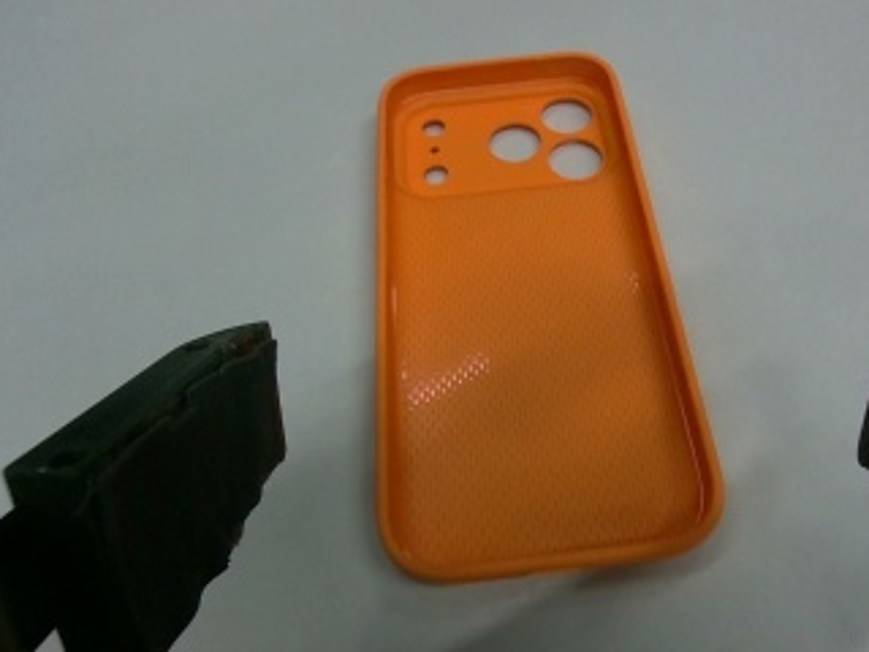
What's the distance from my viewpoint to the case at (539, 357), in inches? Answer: about 5.9 in
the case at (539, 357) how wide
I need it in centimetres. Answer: about 7.6 cm
